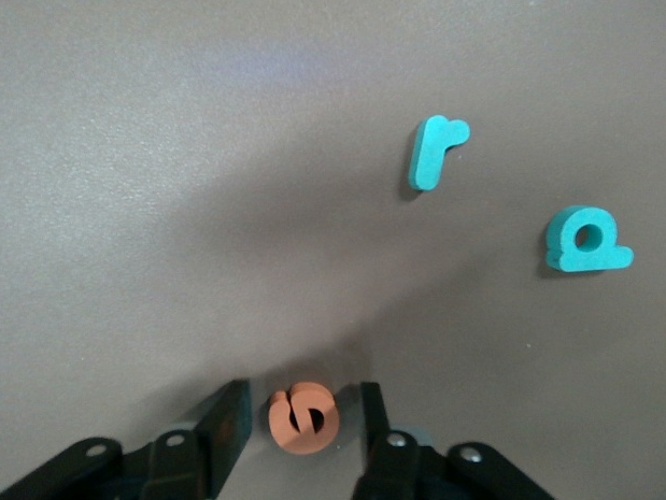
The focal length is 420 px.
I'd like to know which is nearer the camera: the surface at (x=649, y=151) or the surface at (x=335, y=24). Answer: surface at (x=335, y=24)
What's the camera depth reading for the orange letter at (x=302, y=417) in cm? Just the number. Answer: 15.0
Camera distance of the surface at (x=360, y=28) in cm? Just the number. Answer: 14.1
